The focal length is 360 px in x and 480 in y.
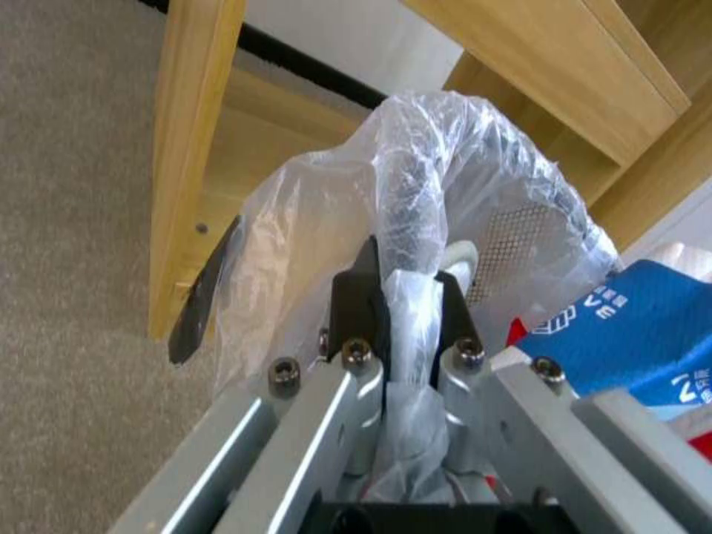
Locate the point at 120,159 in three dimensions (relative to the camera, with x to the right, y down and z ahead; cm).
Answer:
(-36.5, -12.4, 54.7)

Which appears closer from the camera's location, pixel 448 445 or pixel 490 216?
pixel 448 445

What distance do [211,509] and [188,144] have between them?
290mm

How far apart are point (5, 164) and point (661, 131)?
0.876 m

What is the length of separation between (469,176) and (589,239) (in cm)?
8.4

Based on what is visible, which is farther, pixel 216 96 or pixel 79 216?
pixel 79 216

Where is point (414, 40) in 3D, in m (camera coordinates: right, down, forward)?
(0.164, -0.480, 1.010)

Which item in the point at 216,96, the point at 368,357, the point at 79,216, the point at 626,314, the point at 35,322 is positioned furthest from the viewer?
the point at 79,216

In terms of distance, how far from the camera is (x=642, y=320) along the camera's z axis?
0.550 feet

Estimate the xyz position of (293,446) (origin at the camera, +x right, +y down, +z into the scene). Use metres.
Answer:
(-0.013, 0.026, 0.070)

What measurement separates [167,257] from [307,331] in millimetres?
296

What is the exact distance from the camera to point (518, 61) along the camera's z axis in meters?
0.352

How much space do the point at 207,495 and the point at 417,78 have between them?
1.138m

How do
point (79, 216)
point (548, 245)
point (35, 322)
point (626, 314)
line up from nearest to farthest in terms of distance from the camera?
point (626, 314)
point (548, 245)
point (35, 322)
point (79, 216)

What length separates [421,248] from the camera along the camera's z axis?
109 mm

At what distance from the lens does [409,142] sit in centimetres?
11.5

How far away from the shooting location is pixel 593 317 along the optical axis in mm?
182

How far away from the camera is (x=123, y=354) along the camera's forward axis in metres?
0.423

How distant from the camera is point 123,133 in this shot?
0.574m

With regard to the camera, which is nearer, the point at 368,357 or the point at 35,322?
the point at 368,357

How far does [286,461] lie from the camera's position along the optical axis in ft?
0.222

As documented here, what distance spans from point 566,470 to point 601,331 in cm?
13.7

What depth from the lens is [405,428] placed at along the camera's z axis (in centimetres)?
9.5
